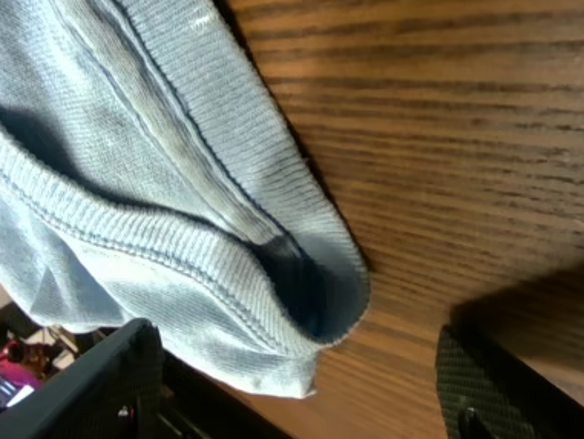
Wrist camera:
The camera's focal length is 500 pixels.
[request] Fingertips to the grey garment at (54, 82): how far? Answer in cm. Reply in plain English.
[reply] roughly 6.5 centimetres
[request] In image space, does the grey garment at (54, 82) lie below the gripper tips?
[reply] no
